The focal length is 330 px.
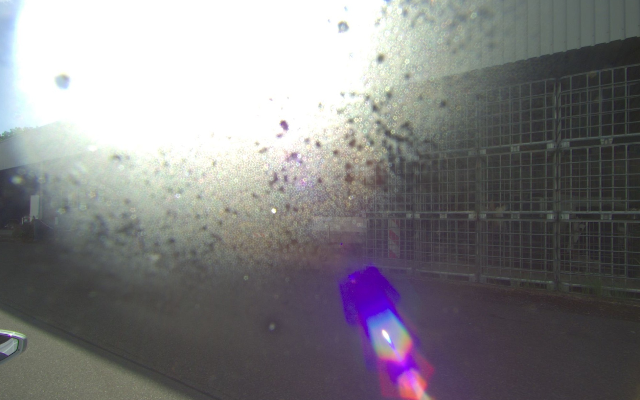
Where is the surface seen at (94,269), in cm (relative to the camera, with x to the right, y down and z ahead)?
(-552, 165, 812)

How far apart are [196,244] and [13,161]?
15.9 meters

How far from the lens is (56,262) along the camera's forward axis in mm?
9321

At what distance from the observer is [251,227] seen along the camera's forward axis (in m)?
10.8

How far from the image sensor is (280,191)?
14.4 metres

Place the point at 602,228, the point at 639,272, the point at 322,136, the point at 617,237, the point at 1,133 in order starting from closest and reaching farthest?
the point at 617,237 → the point at 639,272 → the point at 602,228 → the point at 322,136 → the point at 1,133

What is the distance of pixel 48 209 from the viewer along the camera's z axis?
17.6 meters

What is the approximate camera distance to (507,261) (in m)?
6.80

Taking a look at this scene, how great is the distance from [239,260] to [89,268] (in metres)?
3.67

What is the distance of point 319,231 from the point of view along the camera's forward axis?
8.77 meters

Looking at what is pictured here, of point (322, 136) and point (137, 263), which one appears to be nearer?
point (137, 263)

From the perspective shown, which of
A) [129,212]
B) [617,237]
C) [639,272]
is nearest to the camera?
[617,237]

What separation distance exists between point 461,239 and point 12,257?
42.5 ft

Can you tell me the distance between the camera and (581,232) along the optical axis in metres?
6.36

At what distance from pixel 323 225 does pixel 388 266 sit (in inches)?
116

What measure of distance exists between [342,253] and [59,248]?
10.7m

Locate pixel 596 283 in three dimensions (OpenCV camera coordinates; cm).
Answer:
(456, 132, 543)

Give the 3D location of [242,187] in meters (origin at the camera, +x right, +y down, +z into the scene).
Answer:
(-2.95, -0.45, 12.66)

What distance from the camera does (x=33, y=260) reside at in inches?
377

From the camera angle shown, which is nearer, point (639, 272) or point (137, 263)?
point (639, 272)

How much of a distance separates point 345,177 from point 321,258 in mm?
15668

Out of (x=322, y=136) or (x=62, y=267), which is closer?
(x=62, y=267)

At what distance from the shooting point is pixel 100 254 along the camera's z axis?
35.3 feet
